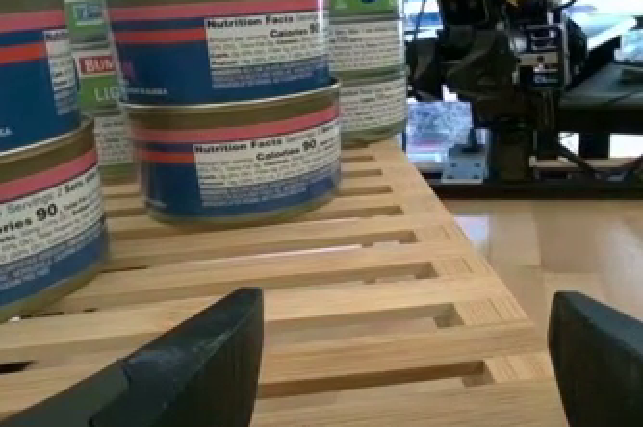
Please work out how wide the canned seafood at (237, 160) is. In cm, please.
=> Approximately 4.2 cm.
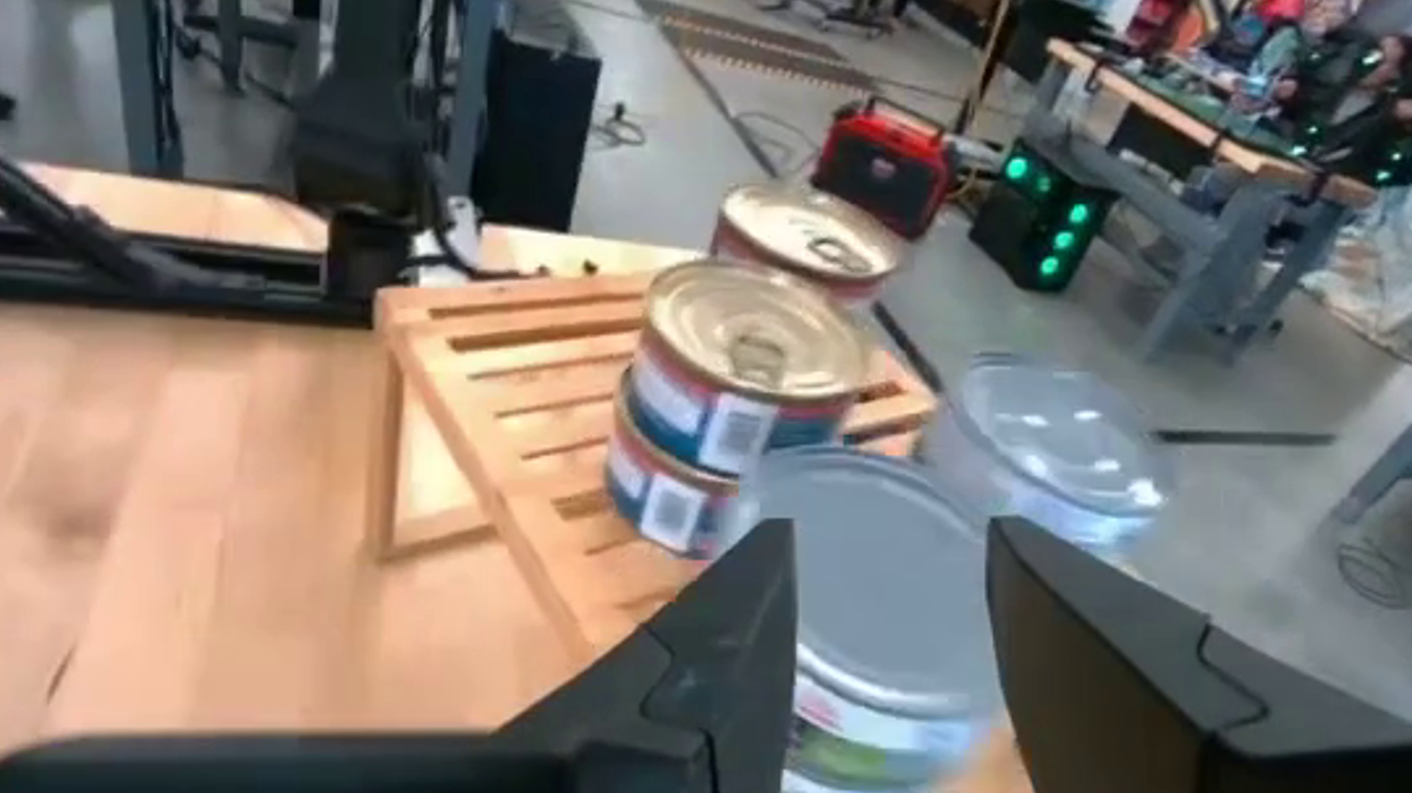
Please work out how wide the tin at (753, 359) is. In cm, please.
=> Approximately 7.6 cm.
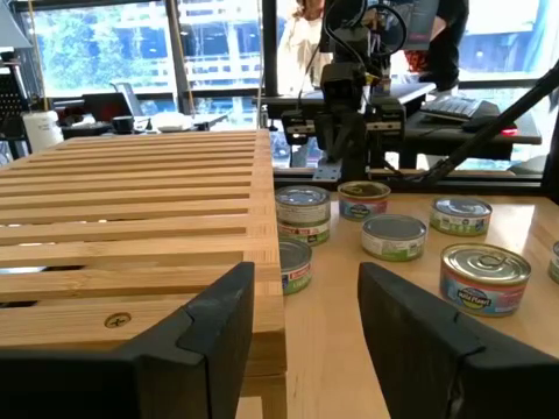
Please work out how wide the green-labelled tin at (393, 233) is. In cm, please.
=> Approximately 7.7 cm.
